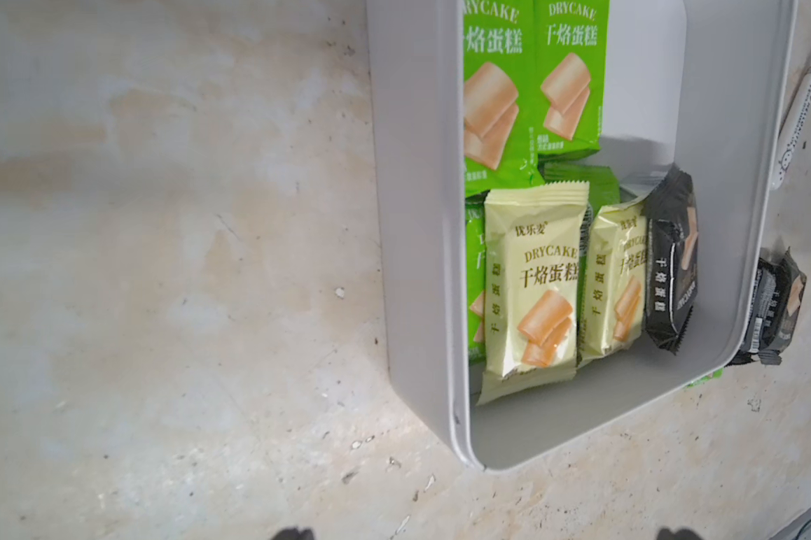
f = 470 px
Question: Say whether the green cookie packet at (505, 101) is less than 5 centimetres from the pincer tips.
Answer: no

